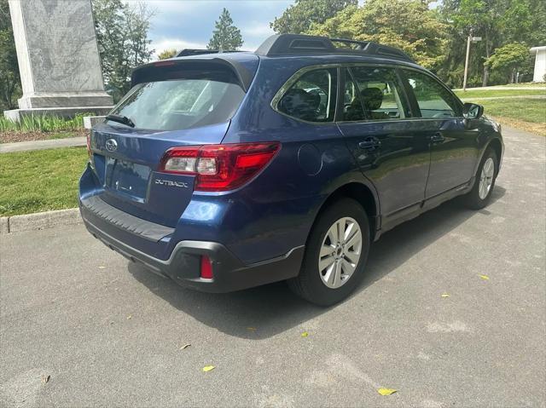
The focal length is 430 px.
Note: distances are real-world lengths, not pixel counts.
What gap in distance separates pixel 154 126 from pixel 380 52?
2.26 metres

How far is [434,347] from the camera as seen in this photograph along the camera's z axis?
8.79ft

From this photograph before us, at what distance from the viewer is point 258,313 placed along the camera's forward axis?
3.10 meters

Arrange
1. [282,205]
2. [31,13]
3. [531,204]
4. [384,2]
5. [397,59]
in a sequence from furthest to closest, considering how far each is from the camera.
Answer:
[384,2], [31,13], [531,204], [397,59], [282,205]

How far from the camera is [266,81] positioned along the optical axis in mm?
2680

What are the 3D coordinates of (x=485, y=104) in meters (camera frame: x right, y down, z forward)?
(10.69, -5.01, 21.66)

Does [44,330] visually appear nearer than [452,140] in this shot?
Yes

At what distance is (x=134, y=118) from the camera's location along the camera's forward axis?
3.04 metres

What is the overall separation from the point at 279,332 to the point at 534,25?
71547 mm

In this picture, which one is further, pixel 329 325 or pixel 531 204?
pixel 531 204

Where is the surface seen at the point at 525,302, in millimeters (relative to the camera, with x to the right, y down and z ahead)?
(1886, 738, 3217)

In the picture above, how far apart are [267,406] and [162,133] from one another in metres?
1.66

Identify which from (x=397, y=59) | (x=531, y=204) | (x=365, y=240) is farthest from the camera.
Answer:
(x=531, y=204)

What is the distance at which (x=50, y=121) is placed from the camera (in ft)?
38.2

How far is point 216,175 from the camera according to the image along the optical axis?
7.84ft

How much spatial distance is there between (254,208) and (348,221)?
3.15ft

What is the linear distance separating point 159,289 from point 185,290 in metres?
0.22

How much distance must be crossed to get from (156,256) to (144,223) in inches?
10.6

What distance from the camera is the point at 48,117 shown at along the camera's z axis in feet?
39.8

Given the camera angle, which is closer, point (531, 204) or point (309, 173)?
point (309, 173)

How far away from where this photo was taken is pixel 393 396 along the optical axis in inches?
89.4

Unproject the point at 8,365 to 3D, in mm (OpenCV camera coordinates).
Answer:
(-1574, 967, 2572)

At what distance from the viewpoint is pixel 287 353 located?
2648 millimetres
